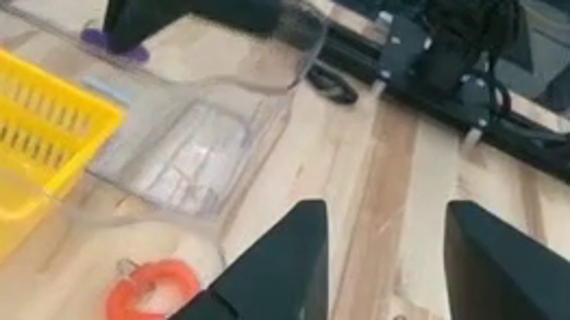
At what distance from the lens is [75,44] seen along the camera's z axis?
0.550 meters

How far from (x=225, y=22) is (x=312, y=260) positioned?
30.4 centimetres

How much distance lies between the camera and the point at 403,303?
455mm

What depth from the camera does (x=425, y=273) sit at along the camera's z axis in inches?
19.31

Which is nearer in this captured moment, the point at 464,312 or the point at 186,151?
the point at 464,312

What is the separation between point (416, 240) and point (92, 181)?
23.4 cm

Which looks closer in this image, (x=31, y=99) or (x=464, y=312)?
(x=464, y=312)

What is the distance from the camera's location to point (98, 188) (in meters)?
0.429

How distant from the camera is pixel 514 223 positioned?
0.602 m

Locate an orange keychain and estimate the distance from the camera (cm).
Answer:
(151, 297), 37.4 cm

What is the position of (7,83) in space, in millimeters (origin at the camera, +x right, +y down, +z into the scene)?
(-155, -43, 403)

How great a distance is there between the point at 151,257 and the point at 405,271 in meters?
0.179

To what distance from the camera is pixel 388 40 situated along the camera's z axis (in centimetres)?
76.0

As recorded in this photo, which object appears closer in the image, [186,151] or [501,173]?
[186,151]

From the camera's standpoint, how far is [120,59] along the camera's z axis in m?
0.559

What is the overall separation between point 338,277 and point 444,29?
324mm

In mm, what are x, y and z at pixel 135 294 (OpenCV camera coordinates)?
(-75, 68, 370)

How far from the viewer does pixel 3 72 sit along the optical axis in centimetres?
40.1
